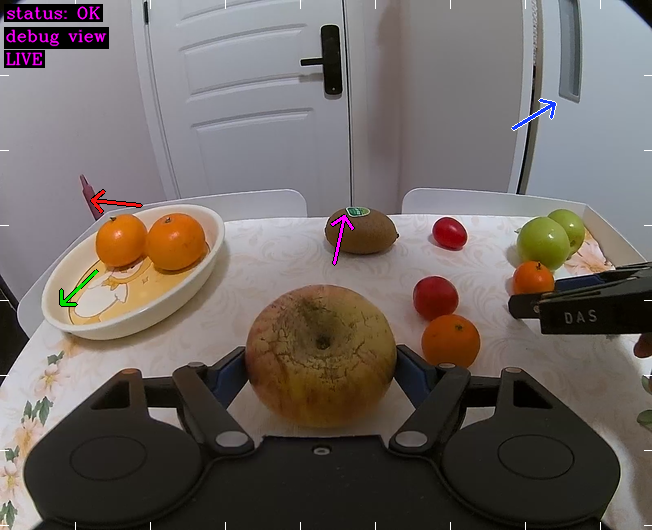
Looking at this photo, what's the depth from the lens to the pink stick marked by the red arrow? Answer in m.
0.40 m.

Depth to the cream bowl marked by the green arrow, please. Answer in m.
0.21 m.

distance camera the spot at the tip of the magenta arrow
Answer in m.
0.26 m.

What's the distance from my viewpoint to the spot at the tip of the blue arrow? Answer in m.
0.26 m.

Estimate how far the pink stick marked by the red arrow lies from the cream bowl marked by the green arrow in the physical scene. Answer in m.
0.29 m.

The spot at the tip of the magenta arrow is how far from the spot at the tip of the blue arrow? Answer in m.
0.35 m.

